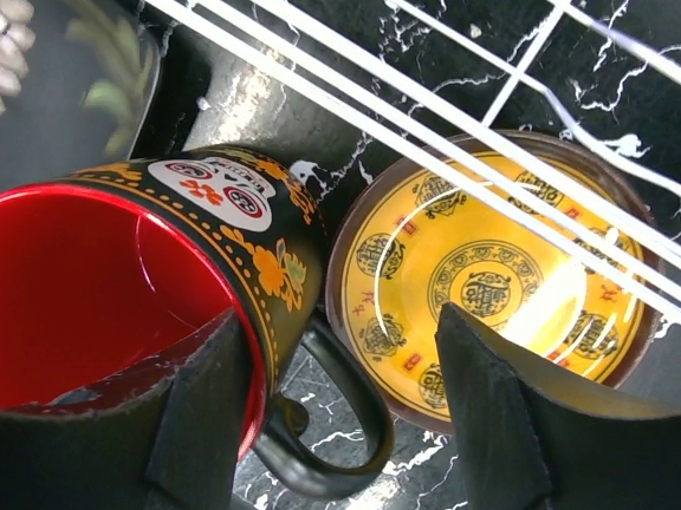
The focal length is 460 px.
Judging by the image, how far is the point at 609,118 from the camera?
0.195m

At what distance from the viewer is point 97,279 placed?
17.9 centimetres

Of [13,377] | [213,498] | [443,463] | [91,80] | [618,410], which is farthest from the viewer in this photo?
[443,463]

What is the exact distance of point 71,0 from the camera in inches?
8.31

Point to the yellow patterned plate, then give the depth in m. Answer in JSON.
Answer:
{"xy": [490, 276], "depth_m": 0.218}

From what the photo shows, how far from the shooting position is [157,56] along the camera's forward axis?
0.213 metres

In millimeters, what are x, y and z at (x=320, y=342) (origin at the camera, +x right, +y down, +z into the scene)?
(-8, 36, 191)

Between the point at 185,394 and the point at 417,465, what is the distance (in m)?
0.218

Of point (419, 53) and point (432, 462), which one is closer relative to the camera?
point (419, 53)

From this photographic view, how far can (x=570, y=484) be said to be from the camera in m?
0.058

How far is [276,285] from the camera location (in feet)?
0.463

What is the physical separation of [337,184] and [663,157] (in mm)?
145

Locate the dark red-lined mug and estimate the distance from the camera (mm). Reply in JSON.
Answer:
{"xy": [123, 270], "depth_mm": 190}

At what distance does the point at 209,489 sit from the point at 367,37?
18.0cm

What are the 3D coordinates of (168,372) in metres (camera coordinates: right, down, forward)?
(-0.033, 0.023, 0.089)

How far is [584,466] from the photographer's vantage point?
54 millimetres

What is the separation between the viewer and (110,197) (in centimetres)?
11.5

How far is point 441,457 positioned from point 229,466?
0.602 ft

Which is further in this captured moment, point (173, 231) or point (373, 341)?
point (373, 341)
